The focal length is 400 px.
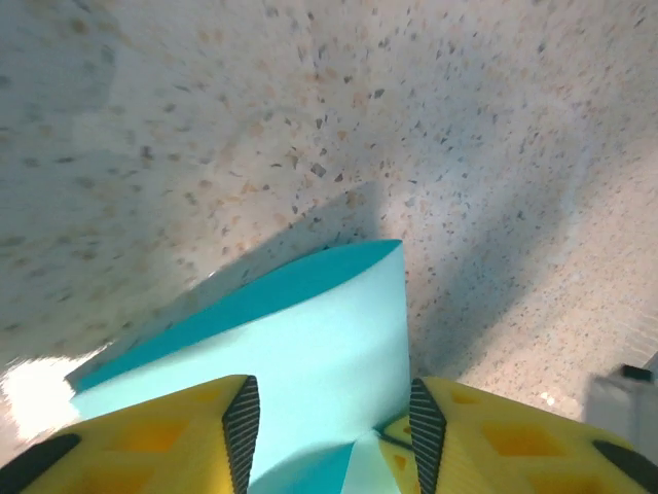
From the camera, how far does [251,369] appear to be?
115mm

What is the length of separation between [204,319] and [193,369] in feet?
0.043

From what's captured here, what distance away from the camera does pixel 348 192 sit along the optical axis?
0.121m

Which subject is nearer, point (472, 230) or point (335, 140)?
point (335, 140)

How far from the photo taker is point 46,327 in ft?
0.286

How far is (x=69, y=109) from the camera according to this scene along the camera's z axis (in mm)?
76

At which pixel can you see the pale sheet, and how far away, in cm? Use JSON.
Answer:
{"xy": [308, 329], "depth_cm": 11.7}

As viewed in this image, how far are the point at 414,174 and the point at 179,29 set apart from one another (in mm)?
82

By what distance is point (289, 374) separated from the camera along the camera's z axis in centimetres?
12.5

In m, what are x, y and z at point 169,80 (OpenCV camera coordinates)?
(-0.034, -0.035, 0.083)

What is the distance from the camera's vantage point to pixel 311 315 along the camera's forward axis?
113 millimetres

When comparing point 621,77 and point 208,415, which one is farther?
point 621,77

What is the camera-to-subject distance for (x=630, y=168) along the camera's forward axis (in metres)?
0.230

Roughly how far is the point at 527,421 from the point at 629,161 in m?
0.224

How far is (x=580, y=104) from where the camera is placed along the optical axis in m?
0.176

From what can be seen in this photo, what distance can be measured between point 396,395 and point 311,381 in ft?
0.164

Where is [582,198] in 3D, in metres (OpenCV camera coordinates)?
(0.133, -0.025, 0.208)

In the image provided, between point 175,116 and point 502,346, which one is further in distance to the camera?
point 502,346
